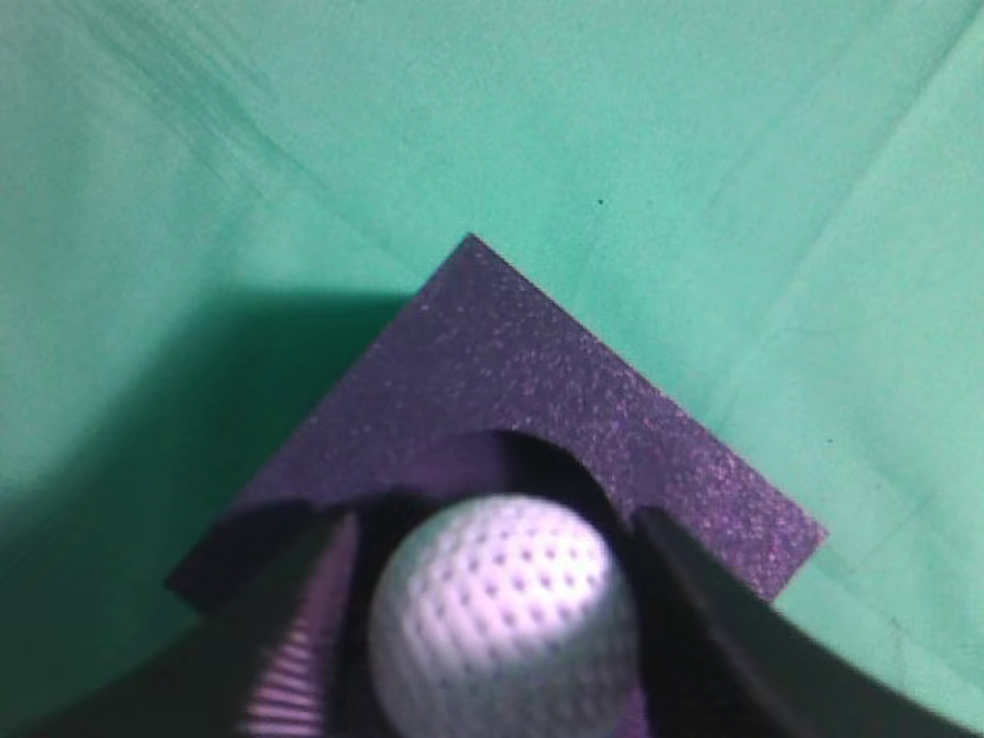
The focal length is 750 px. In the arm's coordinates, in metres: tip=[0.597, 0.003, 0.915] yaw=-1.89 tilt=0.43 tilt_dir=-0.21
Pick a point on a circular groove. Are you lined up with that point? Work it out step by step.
Circular groove: at (531, 460)
Where the gripper would land: (488, 499)
Error right in the picture ≈ 0.006 m
Error up in the picture ≈ 0.006 m
Picture right, in the arm's axes = (cos(yaw), sin(yaw)) = (cos(-1.89), sin(-1.89)) = (-0.314, -0.949)
Picture up, in the arm's axes = (-sin(yaw), cos(yaw)) = (0.949, -0.314)
Move = error right × picture right + error up × picture up = 0.006 × (-0.314, -0.949) + 0.006 × (0.949, -0.314) = (0.004, -0.008) m
Goal = tip + move = (0.597, 0.003) + (0.004, -0.008) = (0.601, -0.005) m
Length of the move = √(0.004² + (-0.008)²) = 0.009 m
Lined up (within 0.02 m)? 0.009 < 0.02, so yes
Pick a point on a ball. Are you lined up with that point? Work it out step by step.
Ball: at (505, 618)
Where the gripper would land: (488, 499)
Error right in the picture ≈ 0.003 m
Error up in the picture ≈ -0.011 m
Picture right, in the arm's axes = (cos(yaw), sin(yaw)) = (cos(-1.89), sin(-1.89)) = (-0.314, -0.949)
Picture up, in the arm's axes = (-sin(yaw), cos(yaw)) = (0.949, -0.314)
Move = error right × picture right + error up × picture up = 0.003 × (-0.314, -0.949) + (-0.011) × (0.949, -0.314) = (-0.011, 0.001) m
Goal = tip + move = (0.597, 0.003) + (-0.011, 0.001) = (0.586, 0.004) m
Length of the move = √((-0.011)² + 0.001²) = 0.011 m
Lined up (within 0.02 m)? 0.011 < 0.02, so yes
